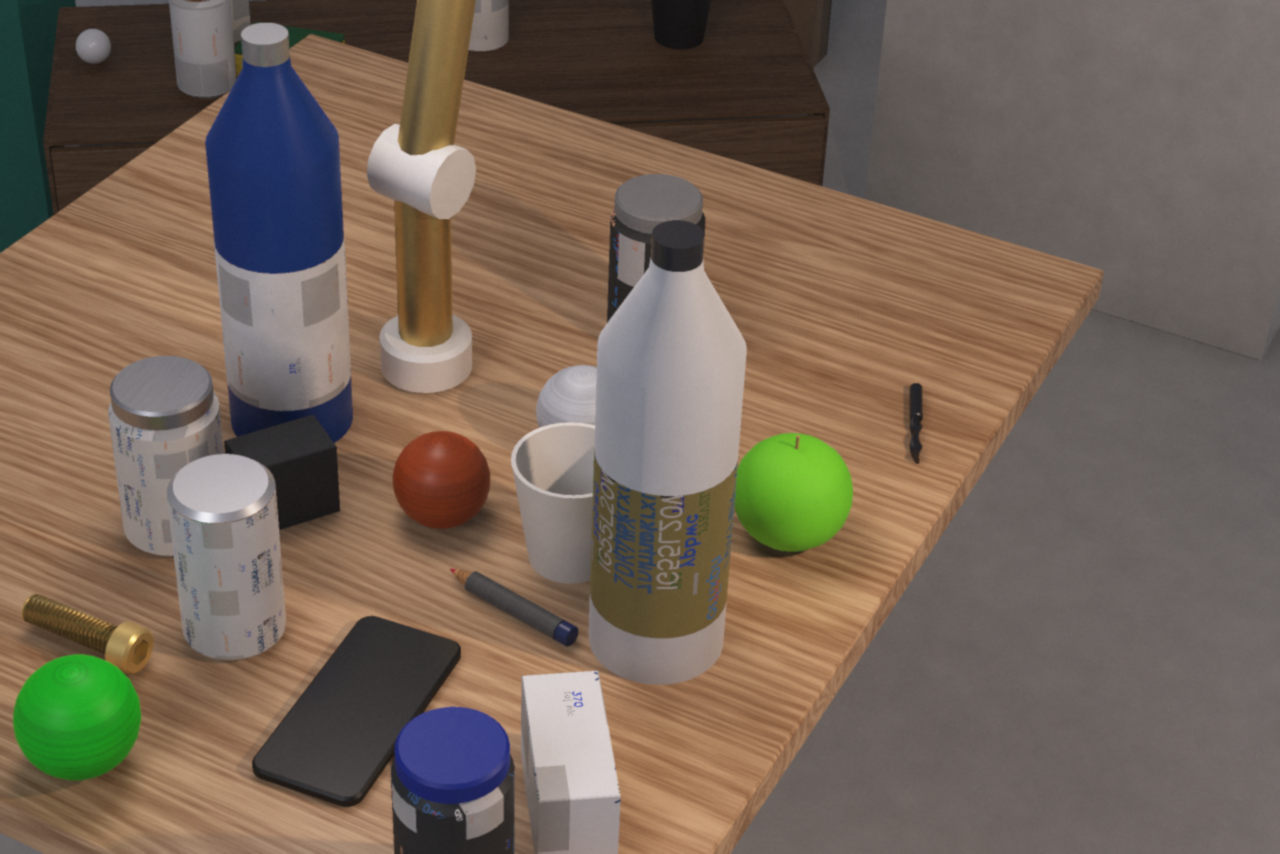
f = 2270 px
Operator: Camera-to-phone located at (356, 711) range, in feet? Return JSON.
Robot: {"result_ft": 4.6}
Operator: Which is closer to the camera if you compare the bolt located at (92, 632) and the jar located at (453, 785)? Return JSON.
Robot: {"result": "jar"}
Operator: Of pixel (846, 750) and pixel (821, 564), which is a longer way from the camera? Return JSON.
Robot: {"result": "pixel (846, 750)"}
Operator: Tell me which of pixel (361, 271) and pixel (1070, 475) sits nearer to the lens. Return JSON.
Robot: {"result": "pixel (361, 271)"}
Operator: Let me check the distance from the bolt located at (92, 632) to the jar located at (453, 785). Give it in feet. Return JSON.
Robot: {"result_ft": 1.1}
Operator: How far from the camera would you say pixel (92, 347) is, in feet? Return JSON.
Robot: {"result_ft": 5.6}
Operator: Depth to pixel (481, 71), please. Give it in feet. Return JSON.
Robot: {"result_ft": 8.7}
